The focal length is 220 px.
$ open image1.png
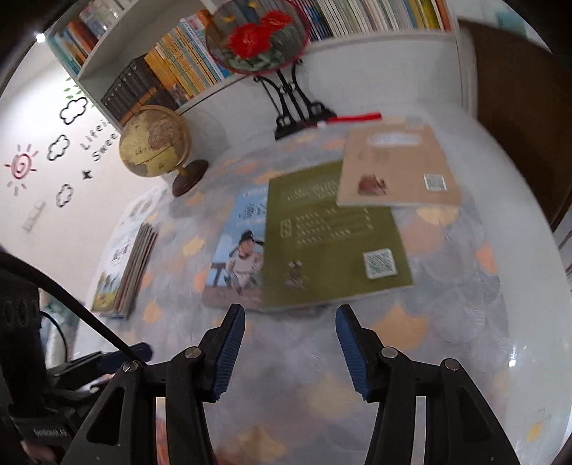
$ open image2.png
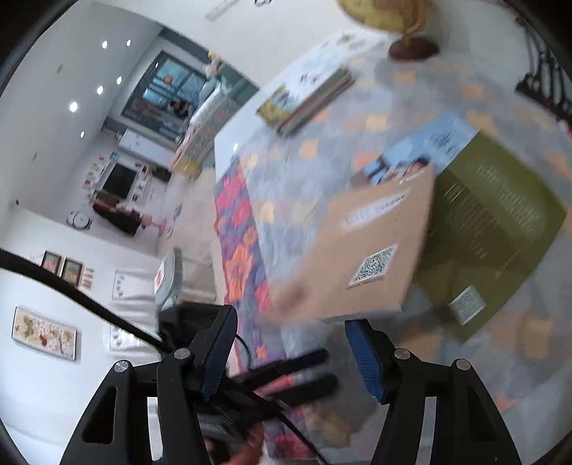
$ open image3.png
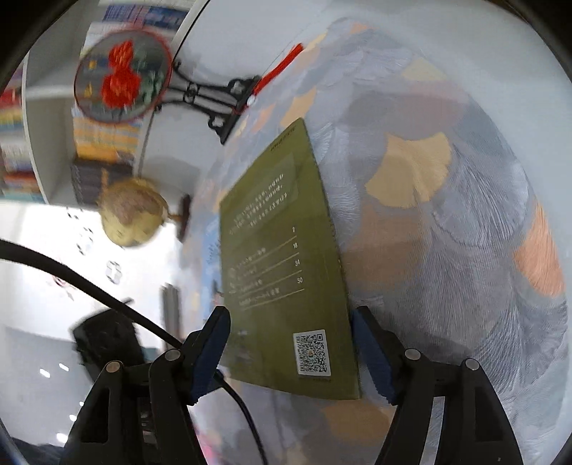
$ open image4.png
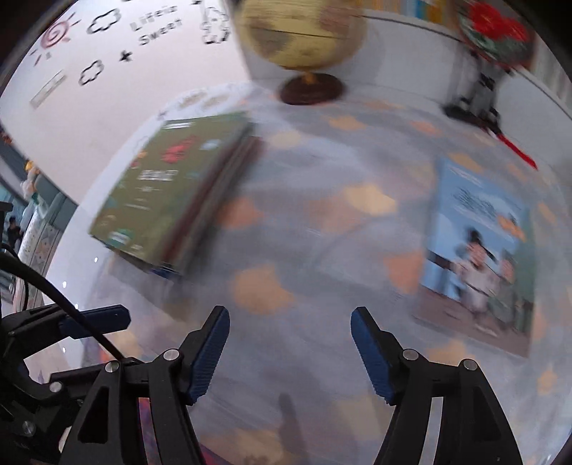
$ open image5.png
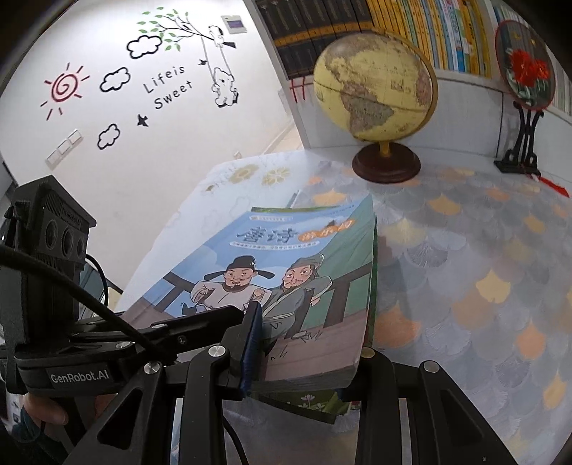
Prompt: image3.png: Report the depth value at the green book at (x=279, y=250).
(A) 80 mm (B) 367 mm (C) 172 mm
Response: (C)

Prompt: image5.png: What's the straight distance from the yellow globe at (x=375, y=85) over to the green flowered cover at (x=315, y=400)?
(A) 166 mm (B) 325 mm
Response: (B)

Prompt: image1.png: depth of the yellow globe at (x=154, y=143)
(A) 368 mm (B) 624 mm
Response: (A)

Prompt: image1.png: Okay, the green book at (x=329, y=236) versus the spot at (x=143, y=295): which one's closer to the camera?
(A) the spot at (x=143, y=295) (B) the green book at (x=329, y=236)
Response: (B)

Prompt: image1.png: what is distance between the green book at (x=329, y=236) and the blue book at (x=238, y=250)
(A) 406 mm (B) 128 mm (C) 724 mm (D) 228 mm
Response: (B)

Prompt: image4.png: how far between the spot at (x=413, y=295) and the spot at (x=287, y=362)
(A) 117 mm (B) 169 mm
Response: (A)

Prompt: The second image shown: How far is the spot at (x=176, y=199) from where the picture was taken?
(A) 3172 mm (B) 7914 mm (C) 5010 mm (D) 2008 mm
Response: (A)

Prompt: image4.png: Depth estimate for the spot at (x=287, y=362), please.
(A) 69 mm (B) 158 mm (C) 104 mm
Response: (B)

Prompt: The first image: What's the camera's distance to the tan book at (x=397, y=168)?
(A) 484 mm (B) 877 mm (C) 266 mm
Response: (C)

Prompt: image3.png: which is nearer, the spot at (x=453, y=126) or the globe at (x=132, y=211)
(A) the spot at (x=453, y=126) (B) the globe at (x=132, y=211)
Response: (A)

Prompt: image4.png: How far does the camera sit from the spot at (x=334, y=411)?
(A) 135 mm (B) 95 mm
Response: (A)

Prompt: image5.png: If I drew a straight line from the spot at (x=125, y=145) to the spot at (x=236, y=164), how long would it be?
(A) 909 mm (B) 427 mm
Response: (A)

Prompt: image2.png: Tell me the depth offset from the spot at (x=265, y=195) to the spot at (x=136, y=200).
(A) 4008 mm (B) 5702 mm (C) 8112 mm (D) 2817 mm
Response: (D)

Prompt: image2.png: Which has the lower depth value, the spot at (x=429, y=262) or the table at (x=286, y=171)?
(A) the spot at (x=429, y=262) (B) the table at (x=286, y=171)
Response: (A)

